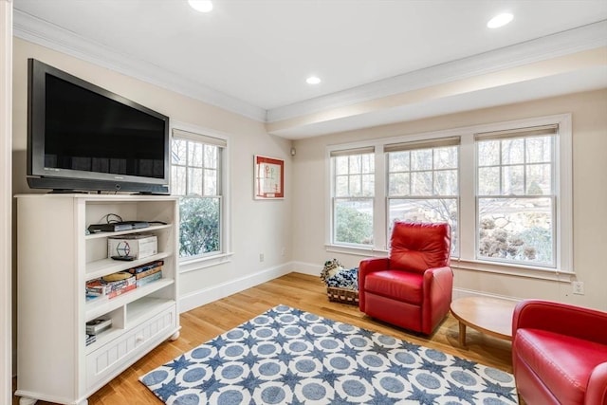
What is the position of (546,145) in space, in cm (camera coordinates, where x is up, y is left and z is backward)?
(59, -252, -284)

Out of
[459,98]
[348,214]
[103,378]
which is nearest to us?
[103,378]

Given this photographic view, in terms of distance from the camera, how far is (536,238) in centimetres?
290

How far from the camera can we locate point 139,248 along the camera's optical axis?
2158 millimetres

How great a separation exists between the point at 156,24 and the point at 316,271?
364 cm

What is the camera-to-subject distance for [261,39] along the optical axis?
2.25 m

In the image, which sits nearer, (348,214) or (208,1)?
(208,1)

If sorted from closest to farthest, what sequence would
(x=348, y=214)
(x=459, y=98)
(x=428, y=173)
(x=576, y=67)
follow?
(x=576, y=67) → (x=459, y=98) → (x=428, y=173) → (x=348, y=214)

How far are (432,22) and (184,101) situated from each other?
8.13ft

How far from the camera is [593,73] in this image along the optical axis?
221cm

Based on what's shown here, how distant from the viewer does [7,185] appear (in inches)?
52.9

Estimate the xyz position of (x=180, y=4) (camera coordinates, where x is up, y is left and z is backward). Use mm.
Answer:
(1336, 828, -1847)

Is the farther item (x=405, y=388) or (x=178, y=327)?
(x=178, y=327)

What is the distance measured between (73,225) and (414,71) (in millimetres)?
3133

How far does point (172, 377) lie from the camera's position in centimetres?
188

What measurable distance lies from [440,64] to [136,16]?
2633mm

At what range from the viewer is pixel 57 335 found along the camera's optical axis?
1615mm

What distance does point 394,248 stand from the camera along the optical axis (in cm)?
307

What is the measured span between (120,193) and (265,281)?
2337 mm

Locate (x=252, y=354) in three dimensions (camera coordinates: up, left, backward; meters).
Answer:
(-1.21, 0.40, -2.18)

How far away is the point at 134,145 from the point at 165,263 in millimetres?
1055

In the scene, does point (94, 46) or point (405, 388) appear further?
point (94, 46)

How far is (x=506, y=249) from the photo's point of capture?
3.04 metres
